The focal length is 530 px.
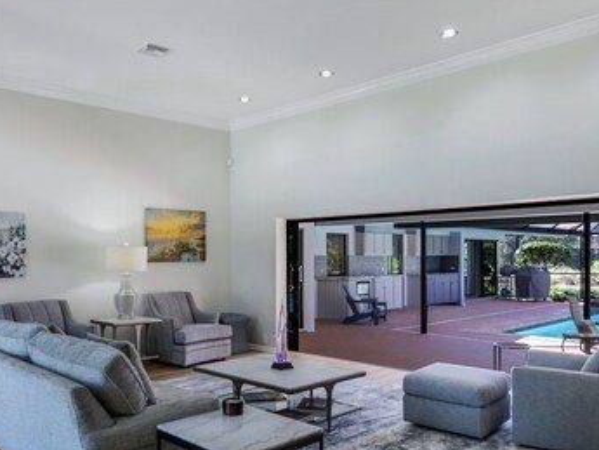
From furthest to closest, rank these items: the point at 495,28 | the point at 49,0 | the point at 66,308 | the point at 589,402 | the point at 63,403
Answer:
1. the point at 66,308
2. the point at 495,28
3. the point at 49,0
4. the point at 589,402
5. the point at 63,403

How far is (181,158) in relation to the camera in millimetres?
7869

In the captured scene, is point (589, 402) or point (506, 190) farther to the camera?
point (506, 190)

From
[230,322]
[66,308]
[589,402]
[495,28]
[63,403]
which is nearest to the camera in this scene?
[63,403]

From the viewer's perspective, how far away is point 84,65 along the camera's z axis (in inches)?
230

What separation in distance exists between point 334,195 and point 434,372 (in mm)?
3185

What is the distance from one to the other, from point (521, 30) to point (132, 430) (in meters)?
4.87

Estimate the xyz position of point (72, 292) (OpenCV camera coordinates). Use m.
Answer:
(-2.88, 0.86, 6.54)

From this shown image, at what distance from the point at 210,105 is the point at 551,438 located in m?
5.78

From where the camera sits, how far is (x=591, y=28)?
16.8 ft

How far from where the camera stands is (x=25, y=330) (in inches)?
132

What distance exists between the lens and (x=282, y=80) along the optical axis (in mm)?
6566

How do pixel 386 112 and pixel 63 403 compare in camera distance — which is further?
pixel 386 112

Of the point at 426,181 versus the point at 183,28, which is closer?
the point at 183,28

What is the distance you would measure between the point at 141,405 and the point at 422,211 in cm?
433

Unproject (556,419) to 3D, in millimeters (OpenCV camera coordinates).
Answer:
(1810, 1383, 3791)

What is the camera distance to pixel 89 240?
6.75 meters

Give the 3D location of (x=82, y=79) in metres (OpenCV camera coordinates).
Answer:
(-2.57, -1.71, 6.31)

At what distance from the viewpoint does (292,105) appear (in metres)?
7.56

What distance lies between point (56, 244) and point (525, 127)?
5.42 meters

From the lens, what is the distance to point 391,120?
6554 mm

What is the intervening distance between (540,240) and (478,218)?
10643mm

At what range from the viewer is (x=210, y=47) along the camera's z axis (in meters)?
5.48
